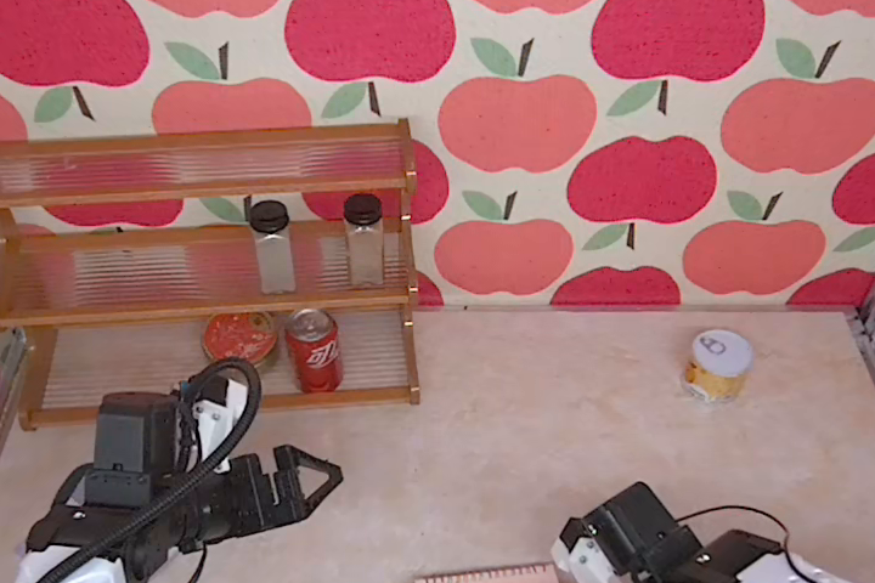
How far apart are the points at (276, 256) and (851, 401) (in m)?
0.75
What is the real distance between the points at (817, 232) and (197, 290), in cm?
83.0
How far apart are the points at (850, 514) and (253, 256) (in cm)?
74.2
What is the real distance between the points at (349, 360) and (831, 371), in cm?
63.2
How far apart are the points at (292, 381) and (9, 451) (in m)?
0.35
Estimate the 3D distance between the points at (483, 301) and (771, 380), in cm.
39.4
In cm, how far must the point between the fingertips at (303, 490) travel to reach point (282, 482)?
10.1
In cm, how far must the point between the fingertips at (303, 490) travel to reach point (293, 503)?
10.6
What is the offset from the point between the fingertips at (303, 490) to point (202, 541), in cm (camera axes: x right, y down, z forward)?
-6.9, 2.9, -11.5
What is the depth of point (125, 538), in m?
0.60
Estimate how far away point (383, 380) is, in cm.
114.8
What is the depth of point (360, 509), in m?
1.03
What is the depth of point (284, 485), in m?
0.74
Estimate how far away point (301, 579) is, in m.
0.98
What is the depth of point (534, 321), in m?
1.23
